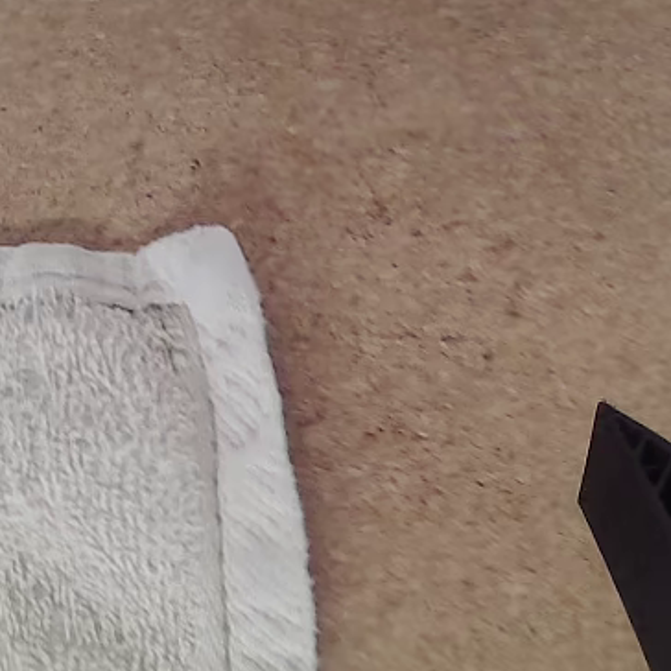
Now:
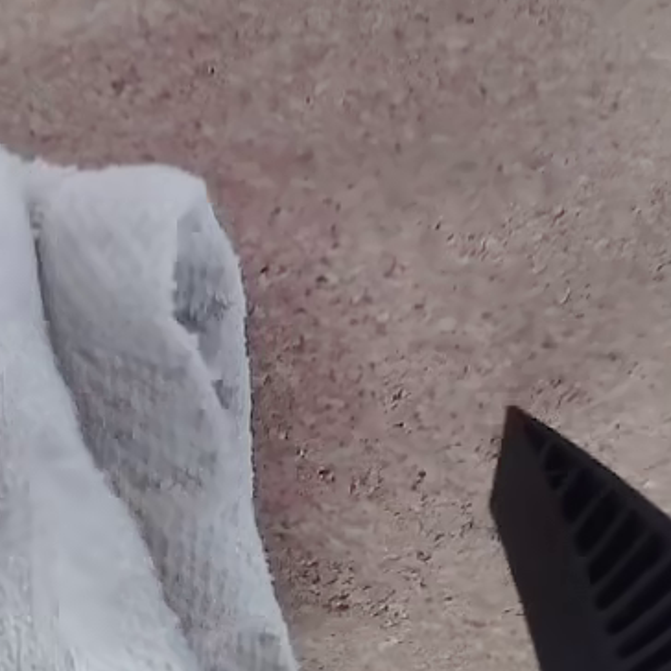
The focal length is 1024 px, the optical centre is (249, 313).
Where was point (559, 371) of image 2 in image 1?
out of view
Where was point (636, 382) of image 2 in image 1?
out of view
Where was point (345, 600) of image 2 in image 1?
out of view
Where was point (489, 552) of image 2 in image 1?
out of view
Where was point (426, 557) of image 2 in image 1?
out of view
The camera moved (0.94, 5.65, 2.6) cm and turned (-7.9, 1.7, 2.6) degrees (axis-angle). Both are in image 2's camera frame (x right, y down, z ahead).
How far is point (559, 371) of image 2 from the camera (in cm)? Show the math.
Same point in image 1: out of view, so can't triangulate
Depth by eye ≈ 13.1 cm
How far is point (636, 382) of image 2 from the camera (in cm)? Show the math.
Same point in image 1: out of view, so can't triangulate
Depth by eye ≈ 13.0 cm
